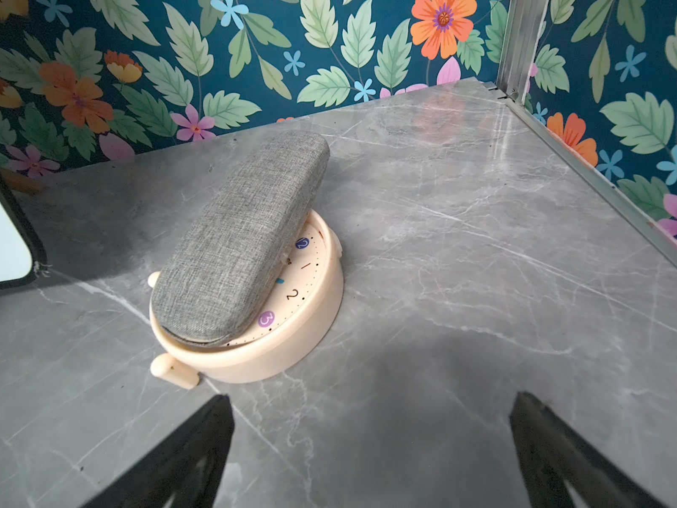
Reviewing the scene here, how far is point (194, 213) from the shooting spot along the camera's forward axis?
1.077ft

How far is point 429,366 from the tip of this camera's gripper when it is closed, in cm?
9.7

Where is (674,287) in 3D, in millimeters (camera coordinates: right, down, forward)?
(232, 22, 177)

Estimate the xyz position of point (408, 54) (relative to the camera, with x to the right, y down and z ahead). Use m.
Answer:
(0.102, -0.268, 0.397)

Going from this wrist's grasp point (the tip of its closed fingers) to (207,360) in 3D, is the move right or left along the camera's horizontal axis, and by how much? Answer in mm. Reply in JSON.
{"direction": "left", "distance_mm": 83}

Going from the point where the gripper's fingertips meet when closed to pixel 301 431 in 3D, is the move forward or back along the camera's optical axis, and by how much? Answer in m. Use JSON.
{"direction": "forward", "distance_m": 0.075}

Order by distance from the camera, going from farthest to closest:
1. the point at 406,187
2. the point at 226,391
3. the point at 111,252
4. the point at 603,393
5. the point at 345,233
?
the point at 111,252 → the point at 406,187 → the point at 345,233 → the point at 226,391 → the point at 603,393

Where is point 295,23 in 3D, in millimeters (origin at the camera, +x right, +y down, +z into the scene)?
(-54, -276, 365)

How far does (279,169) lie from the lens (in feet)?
0.68

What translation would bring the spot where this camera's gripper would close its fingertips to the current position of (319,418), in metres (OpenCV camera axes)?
(-0.019, 0.042, 0.077)

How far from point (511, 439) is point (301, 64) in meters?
0.44

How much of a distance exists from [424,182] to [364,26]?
234 mm

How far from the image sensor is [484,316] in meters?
0.19

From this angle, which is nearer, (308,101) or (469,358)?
(469,358)

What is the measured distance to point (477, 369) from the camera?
0.557 feet

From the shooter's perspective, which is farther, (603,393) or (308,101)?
(308,101)

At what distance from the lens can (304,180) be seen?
0.21 metres

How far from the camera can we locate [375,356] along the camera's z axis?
0.19 metres

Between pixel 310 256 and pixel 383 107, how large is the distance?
0.30 meters

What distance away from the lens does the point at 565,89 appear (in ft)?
1.03

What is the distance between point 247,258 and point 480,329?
0.16m

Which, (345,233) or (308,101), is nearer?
(345,233)

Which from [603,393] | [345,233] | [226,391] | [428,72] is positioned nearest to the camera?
[603,393]

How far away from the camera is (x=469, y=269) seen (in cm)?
21.5

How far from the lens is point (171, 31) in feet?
1.19

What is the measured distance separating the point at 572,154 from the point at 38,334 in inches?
20.81

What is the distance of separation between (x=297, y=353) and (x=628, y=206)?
0.31m
